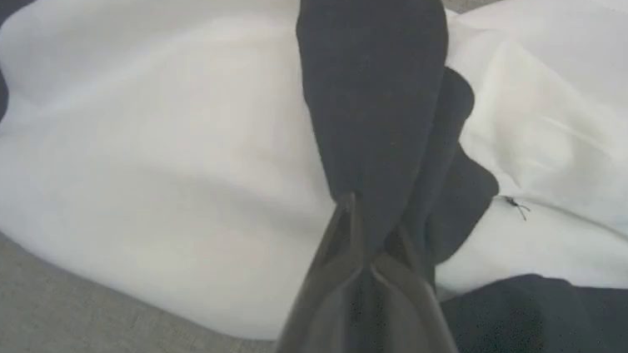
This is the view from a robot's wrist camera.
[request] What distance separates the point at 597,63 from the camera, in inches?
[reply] about 6.8 inches
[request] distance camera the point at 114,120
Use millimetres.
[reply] about 197 millimetres
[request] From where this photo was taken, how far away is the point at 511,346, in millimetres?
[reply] about 144 millimetres
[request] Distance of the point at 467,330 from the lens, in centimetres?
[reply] about 15.2 centimetres
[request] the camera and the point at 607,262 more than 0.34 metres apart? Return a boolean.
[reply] false
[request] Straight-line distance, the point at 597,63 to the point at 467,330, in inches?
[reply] about 5.2 inches
